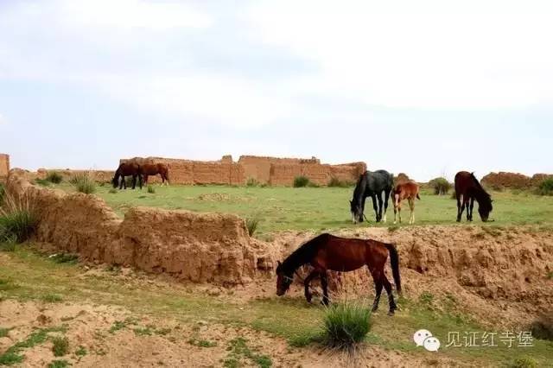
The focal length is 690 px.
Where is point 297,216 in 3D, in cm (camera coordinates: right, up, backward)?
(57, -88, -1884)

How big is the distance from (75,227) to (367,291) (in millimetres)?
6862

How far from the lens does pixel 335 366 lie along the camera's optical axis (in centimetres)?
1102

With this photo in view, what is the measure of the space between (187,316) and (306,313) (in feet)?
7.70

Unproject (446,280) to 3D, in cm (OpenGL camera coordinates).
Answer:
(384, -218, -1571)

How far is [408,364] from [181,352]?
11.9 feet

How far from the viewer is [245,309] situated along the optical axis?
518 inches

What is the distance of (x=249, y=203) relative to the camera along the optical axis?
2178 cm

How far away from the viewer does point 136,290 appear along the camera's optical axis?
13.8 m

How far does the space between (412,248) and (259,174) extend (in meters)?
26.7

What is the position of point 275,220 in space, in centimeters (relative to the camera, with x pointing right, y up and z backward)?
(-3, -94, -1778)

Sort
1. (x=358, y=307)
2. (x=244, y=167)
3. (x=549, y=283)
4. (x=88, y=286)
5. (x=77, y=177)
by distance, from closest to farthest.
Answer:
1. (x=358, y=307)
2. (x=88, y=286)
3. (x=549, y=283)
4. (x=77, y=177)
5. (x=244, y=167)

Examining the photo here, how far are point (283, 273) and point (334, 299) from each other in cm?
121

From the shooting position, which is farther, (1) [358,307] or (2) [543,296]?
(2) [543,296]

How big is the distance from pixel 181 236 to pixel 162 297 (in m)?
1.55

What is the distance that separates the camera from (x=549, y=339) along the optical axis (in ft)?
50.1

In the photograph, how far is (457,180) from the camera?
65.4 feet

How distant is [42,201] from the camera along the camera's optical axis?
17.7m

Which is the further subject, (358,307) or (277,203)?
(277,203)

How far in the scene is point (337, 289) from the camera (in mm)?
14367

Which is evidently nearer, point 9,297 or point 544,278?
point 9,297

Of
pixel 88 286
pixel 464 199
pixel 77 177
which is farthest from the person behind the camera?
pixel 77 177

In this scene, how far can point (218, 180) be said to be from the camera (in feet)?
116
